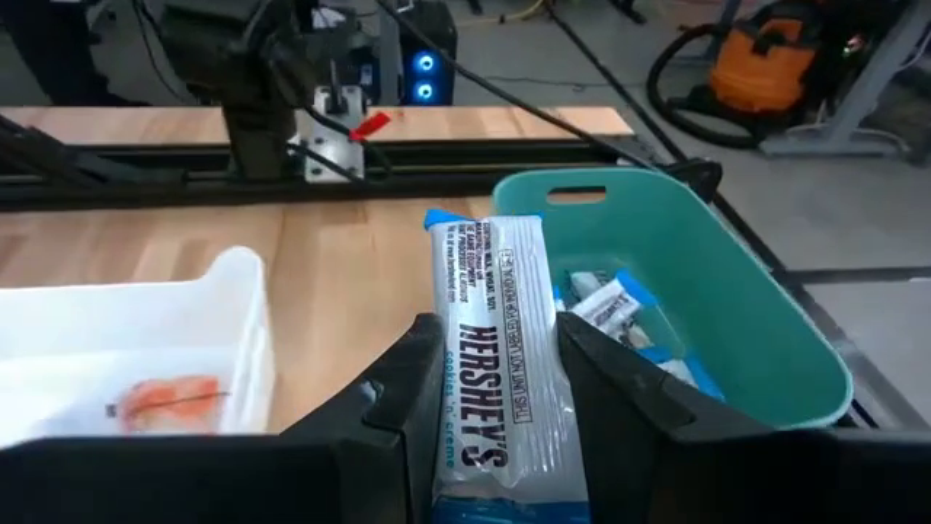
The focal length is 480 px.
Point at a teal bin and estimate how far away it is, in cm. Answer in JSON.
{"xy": [650, 232], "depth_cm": 36.2}
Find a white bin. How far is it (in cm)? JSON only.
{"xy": [95, 339], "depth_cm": 27.8}
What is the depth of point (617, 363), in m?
0.080
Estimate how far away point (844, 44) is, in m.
2.421
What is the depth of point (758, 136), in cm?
240.4
